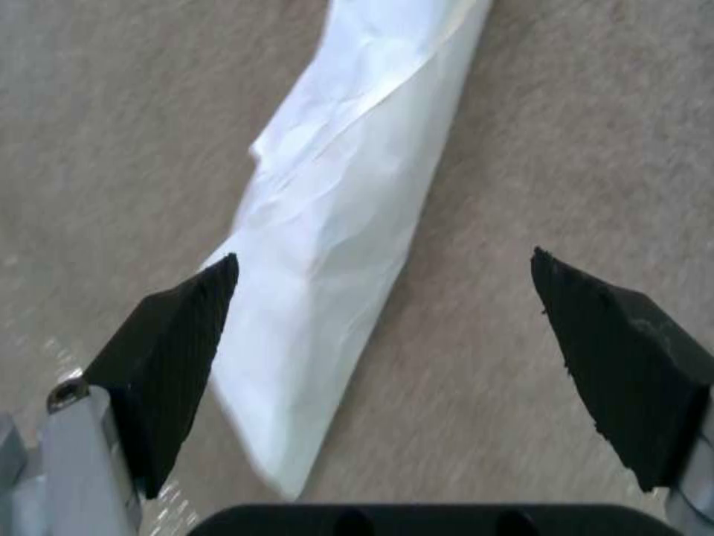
- Compare the depth of pixel (88, 80) and pixel (616, 328). Which is farther?
a. pixel (616, 328)
b. pixel (88, 80)
- b. pixel (88, 80)
- Compute the depth of pixel (587, 307) in camera coordinates.
a. 2.3 inches
b. 3.8 inches
c. 6.2 inches
d. 10.1 inches
- b. 3.8 inches
- How far from the camera would you say pixel (207, 97) is?
a. 7.9 inches
b. 1.7 inches
c. 0.8 inches
d. 3.7 inches
- a. 7.9 inches
- If you measured straight from pixel (596, 383) to pixel (207, 97) with a ruler, what would you get?
a. 16.7 inches
b. 8.0 inches
- b. 8.0 inches
- Could you estimate how far pixel (192, 81) is from the camera?
a. 29.6 inches
b. 7.9 inches
c. 12.3 inches
d. 19.1 inches
- b. 7.9 inches
- More than 13 inches between the camera and pixel (213, 59)?
a. Yes
b. No
- b. No
